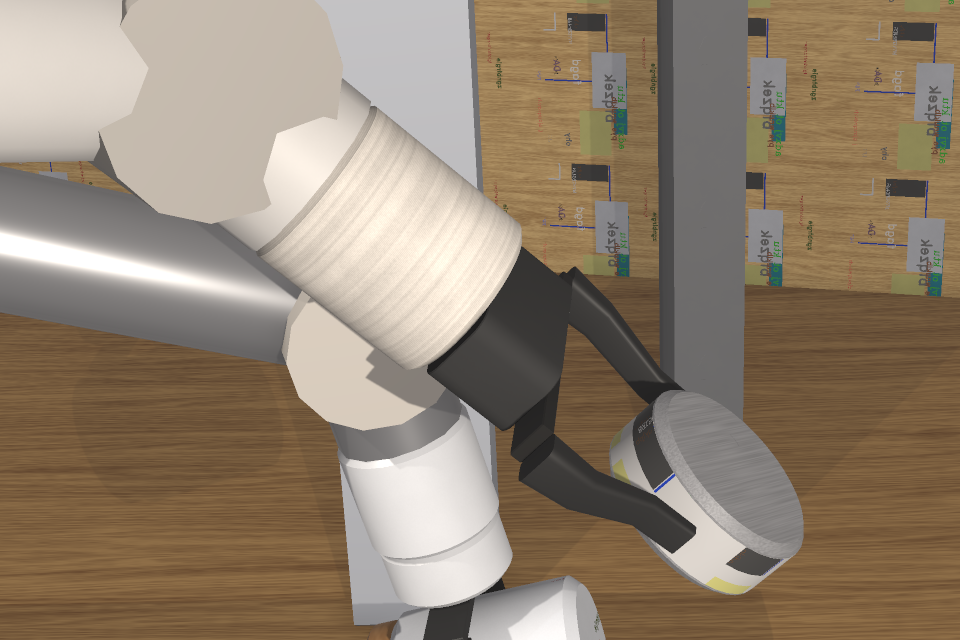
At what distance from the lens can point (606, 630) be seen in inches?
101.58

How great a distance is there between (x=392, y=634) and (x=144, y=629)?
1.648 metres

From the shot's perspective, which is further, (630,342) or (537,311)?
(630,342)

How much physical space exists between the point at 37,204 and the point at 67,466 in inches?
88.67

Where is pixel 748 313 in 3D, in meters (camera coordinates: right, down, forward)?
(0.491, -0.012, 3.486)

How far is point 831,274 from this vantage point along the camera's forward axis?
11.656ft

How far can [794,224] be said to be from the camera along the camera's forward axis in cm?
353.1

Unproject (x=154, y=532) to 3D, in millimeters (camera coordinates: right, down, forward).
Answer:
(-491, 320, 2872)

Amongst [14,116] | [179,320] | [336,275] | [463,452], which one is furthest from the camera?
[463,452]

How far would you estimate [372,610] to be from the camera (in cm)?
260.2

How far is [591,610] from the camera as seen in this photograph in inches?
42.23

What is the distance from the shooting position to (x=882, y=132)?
3.414 m

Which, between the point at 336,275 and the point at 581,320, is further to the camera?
the point at 581,320

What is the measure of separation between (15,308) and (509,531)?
6.459 ft

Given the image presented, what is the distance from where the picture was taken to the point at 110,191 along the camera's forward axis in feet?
3.033

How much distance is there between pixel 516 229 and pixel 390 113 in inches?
62.31

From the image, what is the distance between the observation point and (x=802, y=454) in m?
2.997

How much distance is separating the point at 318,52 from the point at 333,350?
0.270 meters

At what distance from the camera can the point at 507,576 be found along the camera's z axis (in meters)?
2.715

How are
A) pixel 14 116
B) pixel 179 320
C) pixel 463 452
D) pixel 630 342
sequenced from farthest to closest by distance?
1. pixel 463 452
2. pixel 179 320
3. pixel 630 342
4. pixel 14 116

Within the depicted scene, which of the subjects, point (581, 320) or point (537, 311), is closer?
point (537, 311)

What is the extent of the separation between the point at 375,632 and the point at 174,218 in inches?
11.08

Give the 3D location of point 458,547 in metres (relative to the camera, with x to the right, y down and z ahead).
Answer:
(-0.011, 0.120, 1.005)
